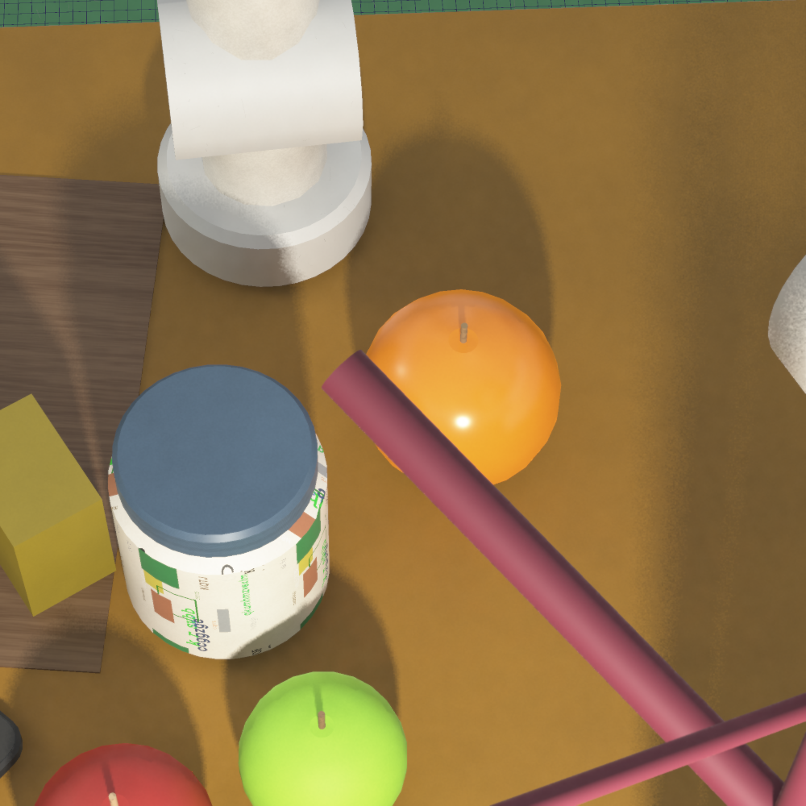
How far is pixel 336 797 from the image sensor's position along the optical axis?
31.22 inches

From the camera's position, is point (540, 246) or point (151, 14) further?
point (151, 14)

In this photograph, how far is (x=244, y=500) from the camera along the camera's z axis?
2.609 ft

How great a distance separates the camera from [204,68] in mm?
861

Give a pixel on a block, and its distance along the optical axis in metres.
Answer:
(47,512), 0.834 metres

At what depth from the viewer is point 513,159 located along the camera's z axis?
99.1cm

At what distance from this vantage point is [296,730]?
31.36 inches

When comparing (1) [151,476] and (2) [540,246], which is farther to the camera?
(2) [540,246]

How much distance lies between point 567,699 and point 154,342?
225mm

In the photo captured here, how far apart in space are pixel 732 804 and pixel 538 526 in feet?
1.271

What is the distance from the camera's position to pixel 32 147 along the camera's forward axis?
0.990m

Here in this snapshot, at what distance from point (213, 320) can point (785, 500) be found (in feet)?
0.794

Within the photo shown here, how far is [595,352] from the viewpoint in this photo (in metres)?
0.942

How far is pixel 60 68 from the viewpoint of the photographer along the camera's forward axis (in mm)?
1013

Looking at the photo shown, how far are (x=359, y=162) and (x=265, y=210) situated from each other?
4.5 centimetres

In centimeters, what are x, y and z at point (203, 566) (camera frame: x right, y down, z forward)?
(-6.9, 5.7, 80.2)

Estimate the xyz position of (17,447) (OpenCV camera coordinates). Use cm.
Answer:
(-14.1, 1.6, 84.8)
